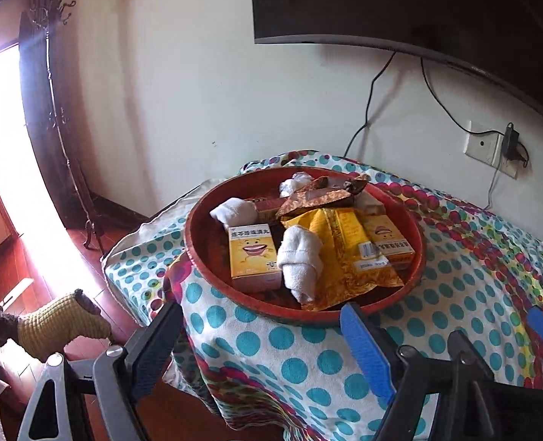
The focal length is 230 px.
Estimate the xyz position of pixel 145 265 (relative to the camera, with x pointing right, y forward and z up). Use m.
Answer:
(-0.290, 0.473, -0.100)

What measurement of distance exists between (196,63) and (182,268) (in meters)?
0.684

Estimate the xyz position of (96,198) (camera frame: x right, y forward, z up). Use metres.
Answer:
(-1.531, 1.617, 0.229)

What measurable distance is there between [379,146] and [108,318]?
1.207m

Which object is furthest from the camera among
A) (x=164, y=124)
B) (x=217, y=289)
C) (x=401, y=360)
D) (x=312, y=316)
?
(x=164, y=124)

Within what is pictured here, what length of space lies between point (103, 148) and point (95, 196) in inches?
26.71

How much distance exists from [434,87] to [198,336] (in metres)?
0.637

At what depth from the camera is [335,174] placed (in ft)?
1.365

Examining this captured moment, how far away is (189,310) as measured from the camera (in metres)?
0.238

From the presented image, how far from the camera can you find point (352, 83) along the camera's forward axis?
461 millimetres

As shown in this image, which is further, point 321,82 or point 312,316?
point 321,82

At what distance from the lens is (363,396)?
145 millimetres

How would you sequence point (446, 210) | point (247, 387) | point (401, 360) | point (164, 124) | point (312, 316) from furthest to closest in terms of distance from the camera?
1. point (164, 124)
2. point (446, 210)
3. point (247, 387)
4. point (312, 316)
5. point (401, 360)

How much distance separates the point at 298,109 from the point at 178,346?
1.960ft

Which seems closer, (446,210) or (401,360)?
(401,360)

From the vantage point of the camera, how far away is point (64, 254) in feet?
3.744

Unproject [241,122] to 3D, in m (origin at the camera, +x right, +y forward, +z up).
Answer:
(-0.088, 0.664, 0.300)

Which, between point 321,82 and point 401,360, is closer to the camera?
point 401,360

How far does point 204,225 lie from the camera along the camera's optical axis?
0.327 m

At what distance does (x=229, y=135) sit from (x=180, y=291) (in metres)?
0.583

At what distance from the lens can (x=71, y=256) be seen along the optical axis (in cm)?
112.2

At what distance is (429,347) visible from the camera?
174 mm

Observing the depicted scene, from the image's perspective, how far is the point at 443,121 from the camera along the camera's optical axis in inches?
15.37
